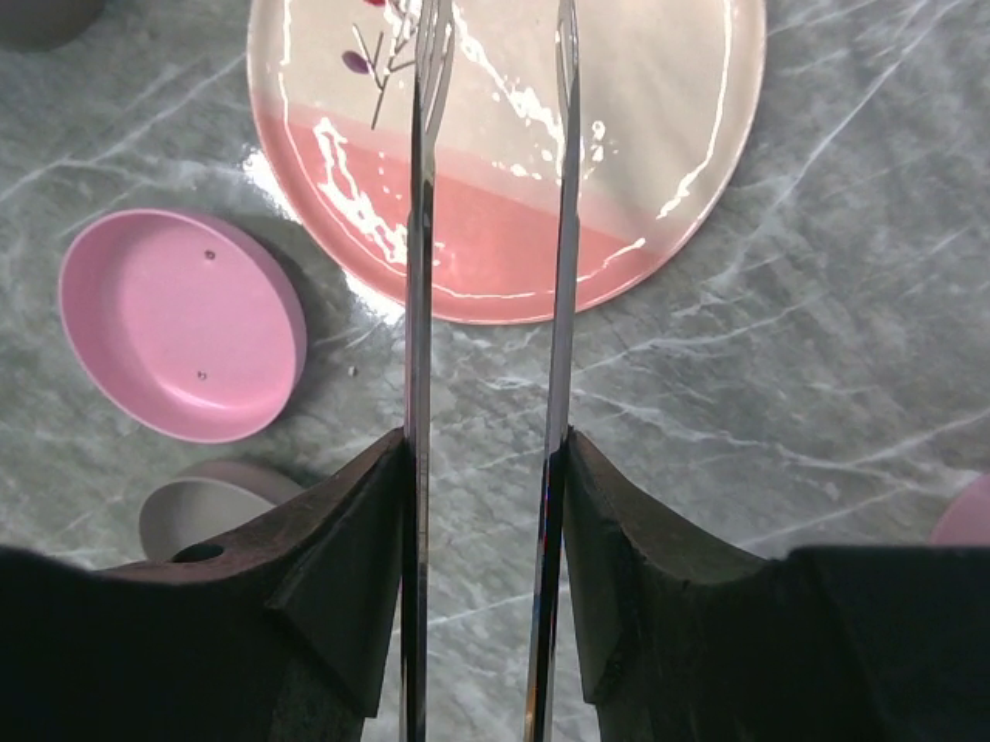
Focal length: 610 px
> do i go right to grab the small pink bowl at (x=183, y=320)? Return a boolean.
False
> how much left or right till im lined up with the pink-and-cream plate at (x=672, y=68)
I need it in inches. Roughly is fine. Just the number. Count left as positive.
-3
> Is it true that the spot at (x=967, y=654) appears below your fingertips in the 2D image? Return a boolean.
True
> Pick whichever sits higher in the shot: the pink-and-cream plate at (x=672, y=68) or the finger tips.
The pink-and-cream plate at (x=672, y=68)
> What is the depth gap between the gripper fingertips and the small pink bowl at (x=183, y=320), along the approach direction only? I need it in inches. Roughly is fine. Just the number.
5
